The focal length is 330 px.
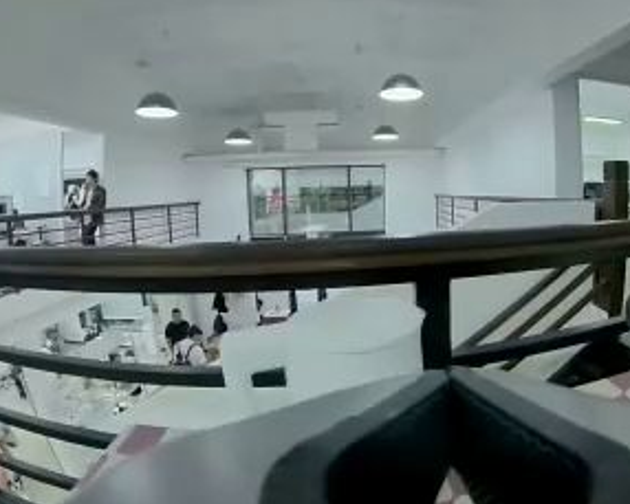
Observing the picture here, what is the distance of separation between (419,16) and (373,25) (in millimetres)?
604

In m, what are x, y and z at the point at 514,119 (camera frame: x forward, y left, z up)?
(3.256, -2.304, 1.584)

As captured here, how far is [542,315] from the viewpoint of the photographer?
1.90 meters

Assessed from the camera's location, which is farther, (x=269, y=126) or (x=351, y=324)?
(x=269, y=126)

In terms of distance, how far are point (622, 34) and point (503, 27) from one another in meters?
1.85

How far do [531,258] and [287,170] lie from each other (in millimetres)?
6563

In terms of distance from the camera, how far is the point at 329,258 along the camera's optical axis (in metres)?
0.53

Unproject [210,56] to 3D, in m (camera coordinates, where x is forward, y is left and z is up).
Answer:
(4.498, 1.661, 2.703)

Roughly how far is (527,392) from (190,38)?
5213 millimetres

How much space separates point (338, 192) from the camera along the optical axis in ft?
21.88

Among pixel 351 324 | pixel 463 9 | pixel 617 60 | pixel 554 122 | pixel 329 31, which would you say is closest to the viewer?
pixel 351 324

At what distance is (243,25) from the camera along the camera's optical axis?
382.4cm

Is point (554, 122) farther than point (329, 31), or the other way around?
point (329, 31)

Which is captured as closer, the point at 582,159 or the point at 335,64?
the point at 582,159

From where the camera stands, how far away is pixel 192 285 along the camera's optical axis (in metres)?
0.57

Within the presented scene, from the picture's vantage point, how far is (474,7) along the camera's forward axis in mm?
2951

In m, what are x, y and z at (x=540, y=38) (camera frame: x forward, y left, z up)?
(2.130, -1.914, 1.954)

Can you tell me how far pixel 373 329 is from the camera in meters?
0.31

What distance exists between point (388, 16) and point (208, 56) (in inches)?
103.82

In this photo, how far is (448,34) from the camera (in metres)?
3.53

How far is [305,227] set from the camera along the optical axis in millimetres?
6888

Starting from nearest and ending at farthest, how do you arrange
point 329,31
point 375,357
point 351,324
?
point 375,357 → point 351,324 → point 329,31

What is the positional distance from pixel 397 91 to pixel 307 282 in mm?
3521
